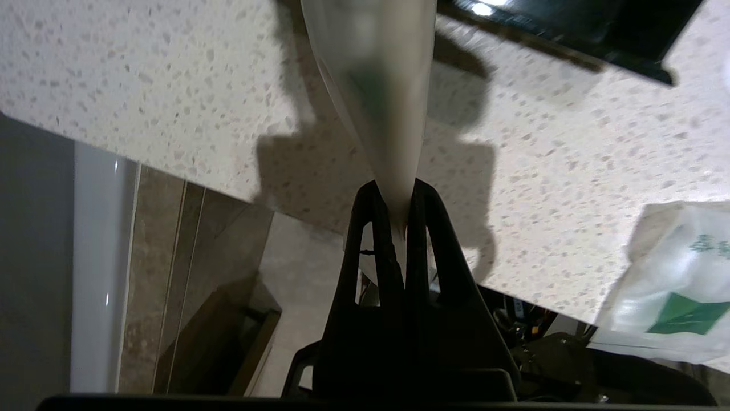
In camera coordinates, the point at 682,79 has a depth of 163 mm.
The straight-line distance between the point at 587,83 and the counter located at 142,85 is 208 mm.
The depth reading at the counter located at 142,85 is 180 mm.
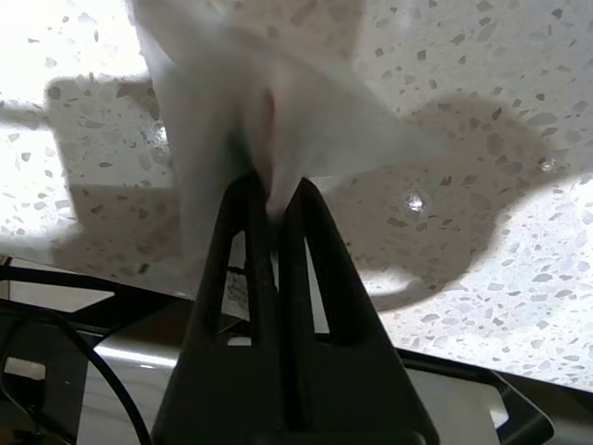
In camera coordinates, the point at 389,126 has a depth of 135 mm.
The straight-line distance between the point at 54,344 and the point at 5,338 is 28 mm.
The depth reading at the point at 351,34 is 119 mm.
